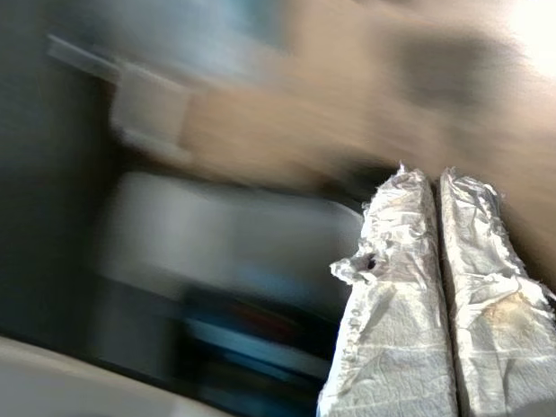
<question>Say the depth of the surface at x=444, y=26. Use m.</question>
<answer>0.655 m</answer>
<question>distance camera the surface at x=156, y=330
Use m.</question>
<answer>0.649 m</answer>
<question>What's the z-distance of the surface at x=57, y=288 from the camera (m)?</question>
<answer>0.914 m</answer>
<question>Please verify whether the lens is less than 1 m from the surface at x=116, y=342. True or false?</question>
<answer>true</answer>
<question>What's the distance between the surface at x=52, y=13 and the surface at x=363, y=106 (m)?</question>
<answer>0.437 m</answer>
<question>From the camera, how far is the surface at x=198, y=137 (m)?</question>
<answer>0.905 m</answer>
